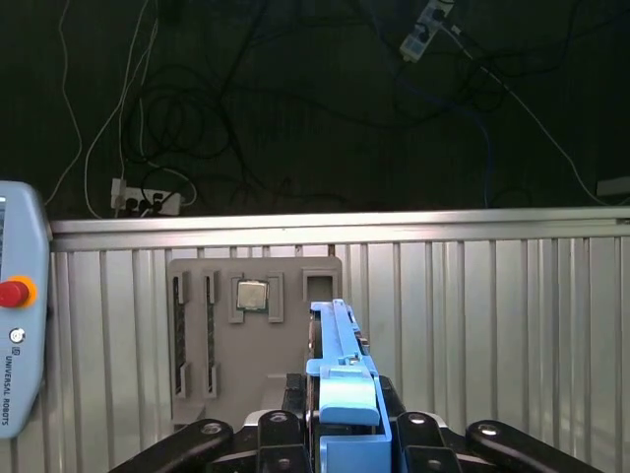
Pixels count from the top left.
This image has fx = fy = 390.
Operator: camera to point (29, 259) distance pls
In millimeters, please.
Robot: Roughly 436 mm
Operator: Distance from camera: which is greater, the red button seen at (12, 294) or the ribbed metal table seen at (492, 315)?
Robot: The ribbed metal table
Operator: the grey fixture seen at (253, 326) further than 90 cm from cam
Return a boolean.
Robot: False
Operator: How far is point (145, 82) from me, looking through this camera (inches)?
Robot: Roughly 51.2 in
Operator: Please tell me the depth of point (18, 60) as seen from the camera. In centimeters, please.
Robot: Roughly 130.7 cm
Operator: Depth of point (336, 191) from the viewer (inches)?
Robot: Roughly 51.8 in
